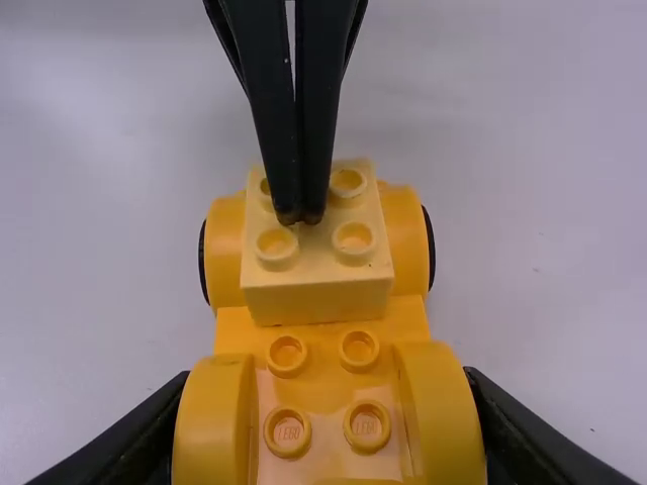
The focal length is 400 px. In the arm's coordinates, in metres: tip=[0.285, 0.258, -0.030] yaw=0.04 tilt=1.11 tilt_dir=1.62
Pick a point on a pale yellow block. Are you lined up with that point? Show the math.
Pale yellow block: pixel (315, 295)
Going straight down, the gripper lands at: (327, 392)
Offset right in the picture: about -0.001 m
Offset up in the picture: about 0.014 m
Picture right, in the arm's axes = (cos(yaw), sin(yaw)) = (cos(0.04), sin(0.04)) = (0.999, 0.040)
Picture up, in the arm's axes = (-sin(yaw), cos(yaw)) = (-0.040, 0.999)
Move = offset right * picture right + offset up * picture up = -0.001 * (0.999, 0.040) + 0.014 * (-0.040, 0.999) = (-0.002, 0.014) m
Goal = tip + move = (0.285, 0.258) + (-0.002, 0.014) = (0.283, 0.272) m
Length of the move = sqrt((-0.002)^2 + 0.014^2) = 0.014 m
Lined up (within 0.02 m)? 0.014 < 0.02, so yes
